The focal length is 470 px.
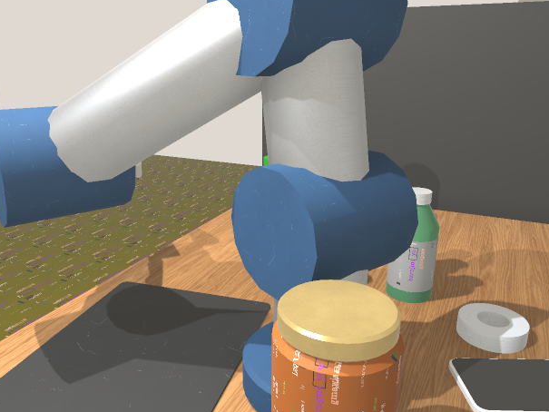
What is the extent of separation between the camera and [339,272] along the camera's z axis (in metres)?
0.346

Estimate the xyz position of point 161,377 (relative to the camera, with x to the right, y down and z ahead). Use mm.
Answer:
(-106, 160, 440)

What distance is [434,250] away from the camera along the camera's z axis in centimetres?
57.3

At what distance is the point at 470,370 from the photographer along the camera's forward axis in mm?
450

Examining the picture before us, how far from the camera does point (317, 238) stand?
1.044 ft

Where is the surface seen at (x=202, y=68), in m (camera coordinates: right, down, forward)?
(-0.053, -0.102, 0.351)

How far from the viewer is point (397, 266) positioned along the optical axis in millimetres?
581

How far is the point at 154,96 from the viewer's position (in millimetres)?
363

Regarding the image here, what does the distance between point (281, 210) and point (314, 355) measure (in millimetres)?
113

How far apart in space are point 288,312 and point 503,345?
31.7 cm

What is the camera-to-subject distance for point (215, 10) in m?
0.347

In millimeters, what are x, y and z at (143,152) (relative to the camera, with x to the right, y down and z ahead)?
(-111, -46, 400)

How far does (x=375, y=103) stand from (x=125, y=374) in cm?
69.1

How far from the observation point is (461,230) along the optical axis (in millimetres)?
831

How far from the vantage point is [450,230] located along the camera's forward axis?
827 mm
